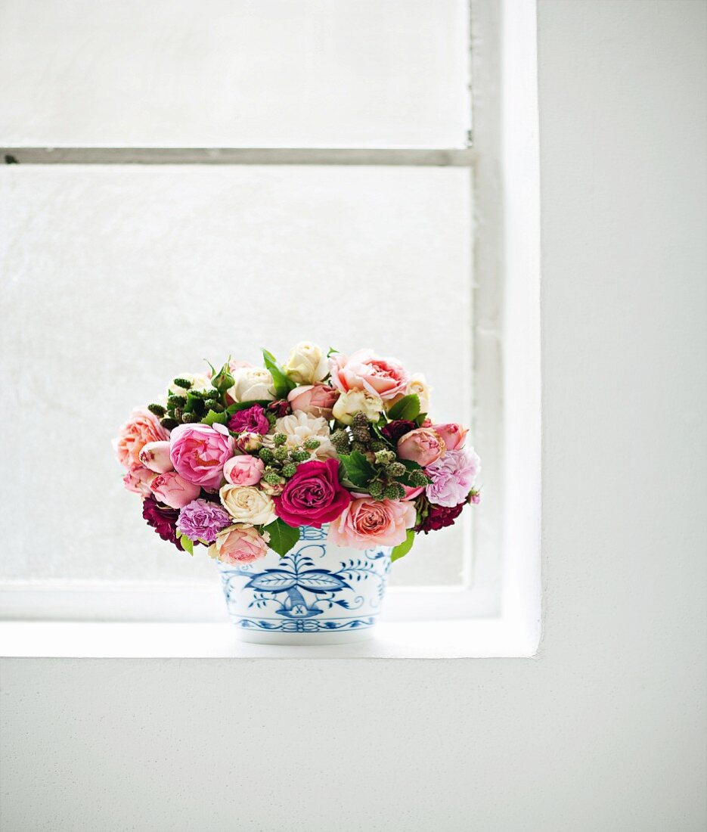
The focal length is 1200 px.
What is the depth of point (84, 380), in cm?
120.6
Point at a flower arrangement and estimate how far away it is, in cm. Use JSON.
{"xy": [296, 455], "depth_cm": 98.7}
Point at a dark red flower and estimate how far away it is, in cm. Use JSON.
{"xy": [313, 495], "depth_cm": 96.4}
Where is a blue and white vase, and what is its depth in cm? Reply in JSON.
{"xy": [307, 592], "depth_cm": 103.5}
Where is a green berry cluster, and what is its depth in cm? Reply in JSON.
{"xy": [186, 405], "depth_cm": 102.1}
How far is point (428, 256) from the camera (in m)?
1.213
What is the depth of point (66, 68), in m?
1.217
